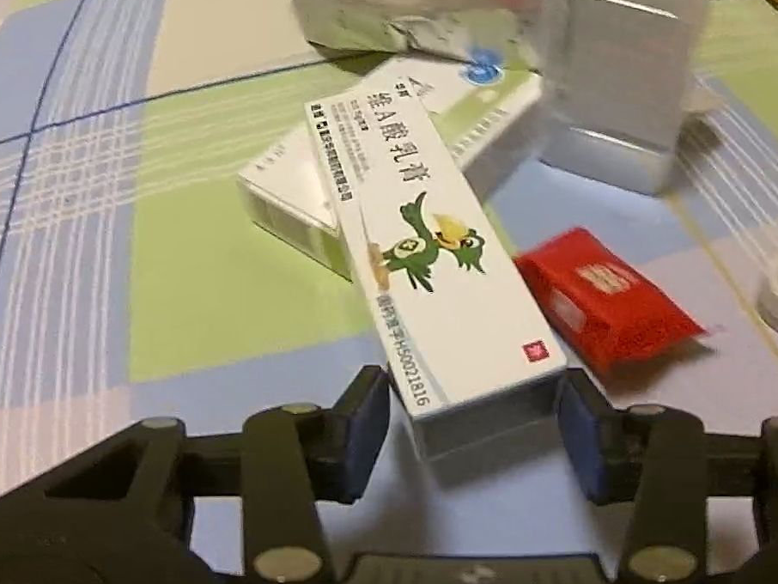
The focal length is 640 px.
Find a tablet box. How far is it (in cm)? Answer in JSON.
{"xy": [389, 146], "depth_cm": 19.1}
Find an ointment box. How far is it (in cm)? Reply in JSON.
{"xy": [427, 248], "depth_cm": 16.5}
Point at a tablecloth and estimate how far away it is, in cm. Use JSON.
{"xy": [52, 211], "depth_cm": 25.2}
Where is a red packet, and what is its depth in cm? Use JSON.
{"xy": [608, 300], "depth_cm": 19.2}
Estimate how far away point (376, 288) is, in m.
0.158
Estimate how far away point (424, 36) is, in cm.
27.5
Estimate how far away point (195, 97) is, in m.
0.305
